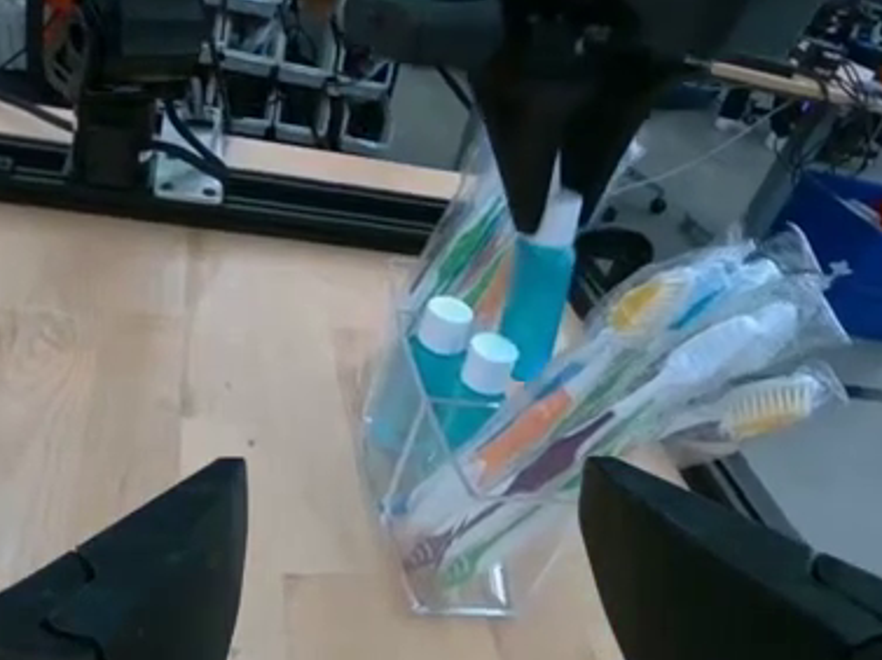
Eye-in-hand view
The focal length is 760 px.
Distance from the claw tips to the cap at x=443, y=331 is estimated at 25.4 cm.
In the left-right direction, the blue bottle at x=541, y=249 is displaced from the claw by 7.7 cm to the right.
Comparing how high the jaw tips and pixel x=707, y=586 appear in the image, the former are higher.
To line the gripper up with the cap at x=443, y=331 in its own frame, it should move 3.8 cm to the right and 5.9 cm down.
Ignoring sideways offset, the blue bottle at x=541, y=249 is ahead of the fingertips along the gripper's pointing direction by 22.9 cm.
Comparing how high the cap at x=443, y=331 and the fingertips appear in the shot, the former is higher.
